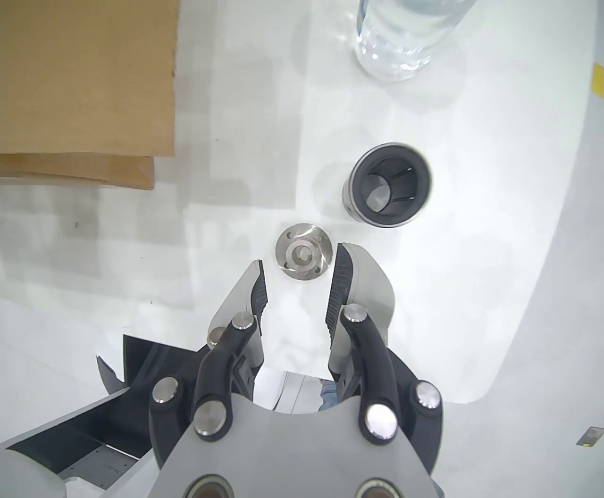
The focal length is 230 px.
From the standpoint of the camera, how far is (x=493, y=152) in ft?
0.635

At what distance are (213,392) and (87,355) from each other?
155.4cm

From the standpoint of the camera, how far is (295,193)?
221 millimetres

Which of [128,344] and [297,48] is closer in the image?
[297,48]

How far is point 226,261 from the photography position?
0.800 ft

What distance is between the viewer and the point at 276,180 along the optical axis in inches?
8.70

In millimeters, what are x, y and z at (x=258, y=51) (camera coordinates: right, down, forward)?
(-37, -183, 199)

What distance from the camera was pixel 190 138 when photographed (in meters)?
0.222

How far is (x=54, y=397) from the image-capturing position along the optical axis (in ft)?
3.839

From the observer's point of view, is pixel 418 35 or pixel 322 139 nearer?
pixel 418 35

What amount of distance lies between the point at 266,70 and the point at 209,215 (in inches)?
5.87

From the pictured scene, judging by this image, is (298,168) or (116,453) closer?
(298,168)

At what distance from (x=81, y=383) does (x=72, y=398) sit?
0.491ft

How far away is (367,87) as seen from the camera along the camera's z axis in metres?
0.195

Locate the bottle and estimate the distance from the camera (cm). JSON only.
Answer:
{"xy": [405, 33], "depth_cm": 12.2}

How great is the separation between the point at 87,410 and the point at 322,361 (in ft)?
1.784

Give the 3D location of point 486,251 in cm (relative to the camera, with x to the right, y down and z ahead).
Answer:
(17.7, 0.0, 21.1)

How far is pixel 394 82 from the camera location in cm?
19.1
